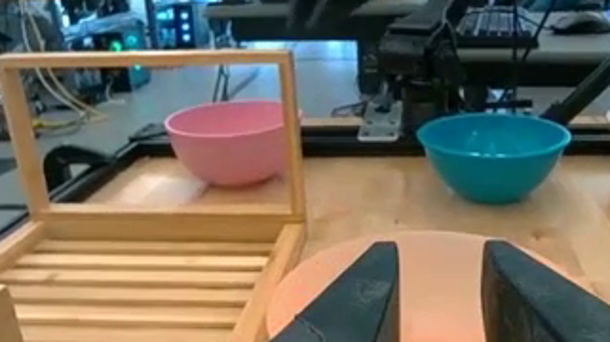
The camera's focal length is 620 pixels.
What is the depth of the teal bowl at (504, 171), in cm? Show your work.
Physical size ≈ 12.5 cm
Edges: (428, 159), (557, 159)
Size in pixels = 557 - 428 = 129 px
Distance = focal length × physical size / size in pixels = 620 × 12.5 / 129 = 60.1 cm
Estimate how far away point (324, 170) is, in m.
0.715
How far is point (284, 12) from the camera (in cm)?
112.3
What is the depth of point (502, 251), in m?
0.101
